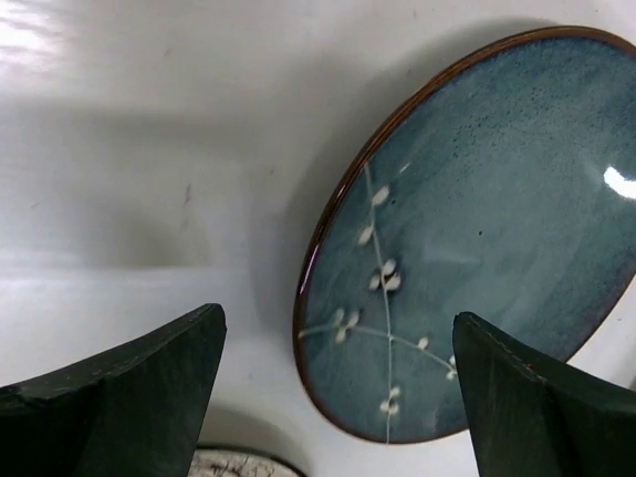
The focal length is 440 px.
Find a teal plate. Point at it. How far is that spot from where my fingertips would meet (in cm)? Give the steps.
Where the fingertips would meet: at (336, 318), depth ~ 14.9 cm
Teal plate: at (504, 199), depth ~ 20.8 cm
Forward = object depth - fingertip depth = 20.8 - 14.9 = 5.9 cm
Right of the fingertips ~ 7.8 cm
Down from the fingertips ~ -5.0 cm
Distance = sqrt(forward**2 + right**2 + down**2) = sqrt(5.9**2 + 7.8**2 + (-5.0)**2) = 11.0 cm
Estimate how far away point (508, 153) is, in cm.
19.1
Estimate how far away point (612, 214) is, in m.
0.233
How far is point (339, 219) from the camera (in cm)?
15.7
